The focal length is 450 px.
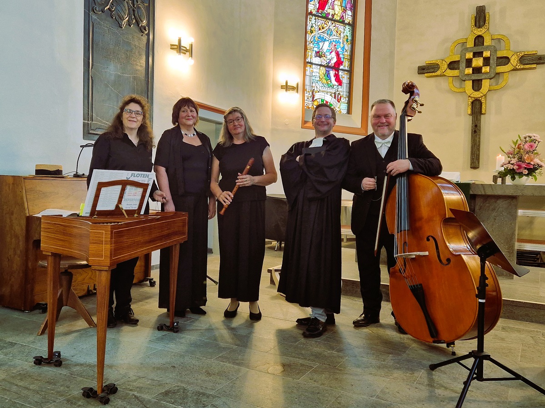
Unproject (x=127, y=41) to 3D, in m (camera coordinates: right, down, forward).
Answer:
(-1.59, -1.77, 4.95)

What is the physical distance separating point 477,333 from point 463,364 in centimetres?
45

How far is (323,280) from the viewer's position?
10.4 ft

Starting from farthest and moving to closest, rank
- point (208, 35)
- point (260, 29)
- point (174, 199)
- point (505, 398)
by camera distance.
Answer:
point (260, 29), point (208, 35), point (174, 199), point (505, 398)

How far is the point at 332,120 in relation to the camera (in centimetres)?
325

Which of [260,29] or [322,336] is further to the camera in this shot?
[260,29]

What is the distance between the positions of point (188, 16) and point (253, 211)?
362 centimetres

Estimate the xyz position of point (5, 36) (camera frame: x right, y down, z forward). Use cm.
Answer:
(-219, -138, 372)

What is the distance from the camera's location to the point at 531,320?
3.64 metres

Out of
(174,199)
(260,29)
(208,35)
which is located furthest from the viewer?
(260,29)

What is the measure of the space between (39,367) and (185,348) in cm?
83

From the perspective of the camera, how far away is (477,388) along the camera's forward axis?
2378 millimetres

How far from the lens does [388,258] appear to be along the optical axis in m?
2.99

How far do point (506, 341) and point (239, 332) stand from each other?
1867mm

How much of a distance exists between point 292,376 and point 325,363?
0.28 m

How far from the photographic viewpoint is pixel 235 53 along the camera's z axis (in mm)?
6977

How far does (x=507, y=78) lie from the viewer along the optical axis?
791cm

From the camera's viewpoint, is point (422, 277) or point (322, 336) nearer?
point (422, 277)

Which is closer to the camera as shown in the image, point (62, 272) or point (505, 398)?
point (505, 398)

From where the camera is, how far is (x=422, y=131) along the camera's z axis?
28.3ft

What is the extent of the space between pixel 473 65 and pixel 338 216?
636 centimetres

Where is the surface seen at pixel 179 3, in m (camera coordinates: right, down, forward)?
(-1.18, -2.55, 5.76)

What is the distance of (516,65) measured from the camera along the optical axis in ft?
25.6
